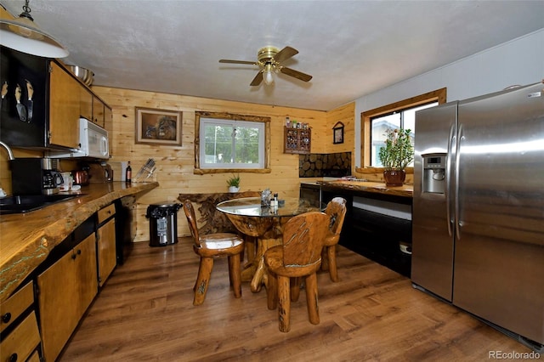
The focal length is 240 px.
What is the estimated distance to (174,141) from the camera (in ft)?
13.5

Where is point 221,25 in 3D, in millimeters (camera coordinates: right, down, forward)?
(-446, -1368, 2137)

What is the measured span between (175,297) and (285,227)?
143 centimetres

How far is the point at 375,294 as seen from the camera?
2.37 m

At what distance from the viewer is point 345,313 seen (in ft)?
6.74

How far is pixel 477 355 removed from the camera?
161 centimetres

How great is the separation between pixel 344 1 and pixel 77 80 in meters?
2.66

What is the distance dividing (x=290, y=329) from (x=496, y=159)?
2011mm

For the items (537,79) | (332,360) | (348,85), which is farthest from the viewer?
(348,85)

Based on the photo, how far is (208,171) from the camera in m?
4.31

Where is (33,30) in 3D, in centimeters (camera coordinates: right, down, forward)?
(-123, -78, 125)

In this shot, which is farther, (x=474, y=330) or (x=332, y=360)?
(x=474, y=330)

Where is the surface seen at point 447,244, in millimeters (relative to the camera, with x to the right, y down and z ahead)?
(1560, 563, 2152)

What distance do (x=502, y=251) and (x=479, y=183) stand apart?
521mm

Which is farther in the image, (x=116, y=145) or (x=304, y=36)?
(x=116, y=145)

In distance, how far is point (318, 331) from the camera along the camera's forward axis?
1.82 m

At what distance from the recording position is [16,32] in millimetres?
1331

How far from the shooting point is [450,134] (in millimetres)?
2096

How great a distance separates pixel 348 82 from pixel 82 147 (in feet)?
11.2

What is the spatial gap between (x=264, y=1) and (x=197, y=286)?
2.41m

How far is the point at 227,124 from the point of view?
4.49m

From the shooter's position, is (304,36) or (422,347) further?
(304,36)

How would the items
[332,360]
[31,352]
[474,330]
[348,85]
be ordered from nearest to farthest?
[31,352], [332,360], [474,330], [348,85]
